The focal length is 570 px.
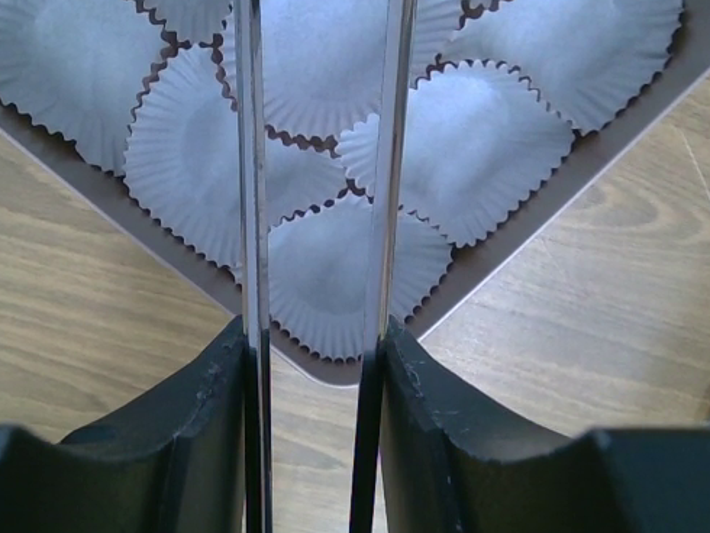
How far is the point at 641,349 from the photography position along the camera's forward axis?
27.9 cm

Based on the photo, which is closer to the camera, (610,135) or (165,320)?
(610,135)

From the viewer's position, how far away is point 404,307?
217mm

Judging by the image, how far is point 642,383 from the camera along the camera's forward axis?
0.285m

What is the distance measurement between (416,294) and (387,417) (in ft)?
0.331

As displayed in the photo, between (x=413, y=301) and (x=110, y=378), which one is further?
(x=110, y=378)

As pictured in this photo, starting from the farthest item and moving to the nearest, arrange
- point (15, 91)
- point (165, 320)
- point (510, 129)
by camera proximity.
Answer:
point (165, 320) → point (510, 129) → point (15, 91)

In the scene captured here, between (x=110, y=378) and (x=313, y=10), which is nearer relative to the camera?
(x=313, y=10)

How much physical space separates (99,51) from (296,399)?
0.176 metres

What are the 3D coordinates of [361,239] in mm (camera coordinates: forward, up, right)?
(219, 10, 2)

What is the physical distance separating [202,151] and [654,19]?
0.517 feet

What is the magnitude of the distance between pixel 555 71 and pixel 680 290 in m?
0.131

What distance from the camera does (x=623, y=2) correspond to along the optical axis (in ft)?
0.615

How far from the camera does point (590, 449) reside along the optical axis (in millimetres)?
38

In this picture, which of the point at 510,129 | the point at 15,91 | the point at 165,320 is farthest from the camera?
the point at 165,320

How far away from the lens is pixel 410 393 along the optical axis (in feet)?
0.312

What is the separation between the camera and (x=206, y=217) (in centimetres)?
21.3

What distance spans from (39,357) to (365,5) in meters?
0.216

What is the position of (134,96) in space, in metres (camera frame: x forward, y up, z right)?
(0.195, 0.060, -0.078)

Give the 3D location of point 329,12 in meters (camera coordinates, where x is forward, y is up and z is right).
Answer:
(0.191, 0.086, -0.009)

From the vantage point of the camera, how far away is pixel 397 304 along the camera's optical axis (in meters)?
0.217

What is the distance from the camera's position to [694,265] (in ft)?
0.869

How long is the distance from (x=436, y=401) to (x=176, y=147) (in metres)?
0.151
